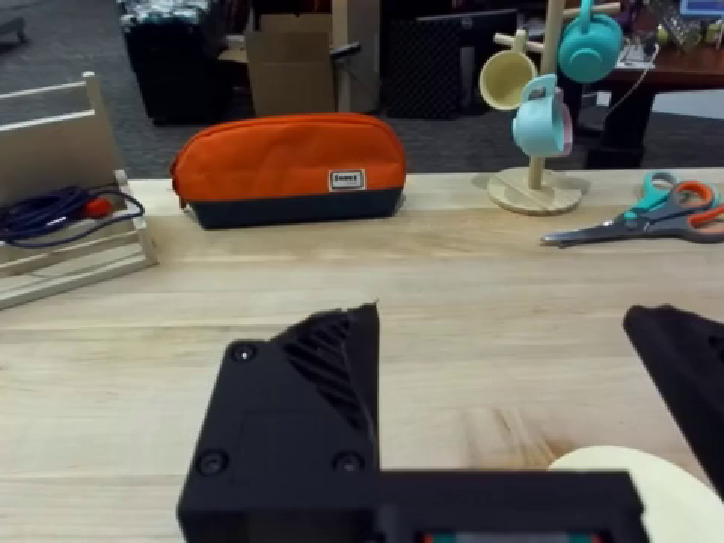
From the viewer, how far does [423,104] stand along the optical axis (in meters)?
3.173

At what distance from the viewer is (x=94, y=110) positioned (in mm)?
515

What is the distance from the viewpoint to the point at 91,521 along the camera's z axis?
316mm

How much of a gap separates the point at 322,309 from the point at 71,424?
19.6 centimetres

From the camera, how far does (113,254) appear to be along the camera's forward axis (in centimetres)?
51.4

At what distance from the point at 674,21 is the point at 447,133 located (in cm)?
163.1

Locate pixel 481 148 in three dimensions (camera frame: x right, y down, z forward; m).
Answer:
(0.620, -0.634, 2.823)

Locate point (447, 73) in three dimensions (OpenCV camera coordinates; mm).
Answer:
(476, -1102, 3052)

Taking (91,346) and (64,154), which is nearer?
(91,346)

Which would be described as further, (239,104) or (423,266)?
(239,104)

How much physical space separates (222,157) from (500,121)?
2846 millimetres

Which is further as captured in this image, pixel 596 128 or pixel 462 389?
pixel 596 128

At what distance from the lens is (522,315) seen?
1.457 feet

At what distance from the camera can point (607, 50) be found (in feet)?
1.621

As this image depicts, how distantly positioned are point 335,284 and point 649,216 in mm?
317

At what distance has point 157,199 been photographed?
2.072 ft

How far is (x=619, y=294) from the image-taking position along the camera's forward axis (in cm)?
46.1

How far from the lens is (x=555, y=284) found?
1.561ft

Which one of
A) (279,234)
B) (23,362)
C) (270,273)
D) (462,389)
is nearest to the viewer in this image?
(462,389)

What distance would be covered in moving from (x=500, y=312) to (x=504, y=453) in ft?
0.450

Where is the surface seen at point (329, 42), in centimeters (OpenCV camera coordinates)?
(-17.4, -124.0, 300.2)

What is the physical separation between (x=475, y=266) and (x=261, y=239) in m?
0.214

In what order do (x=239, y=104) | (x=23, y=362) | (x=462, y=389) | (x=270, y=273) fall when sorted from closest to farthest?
(x=462, y=389) < (x=23, y=362) < (x=270, y=273) < (x=239, y=104)
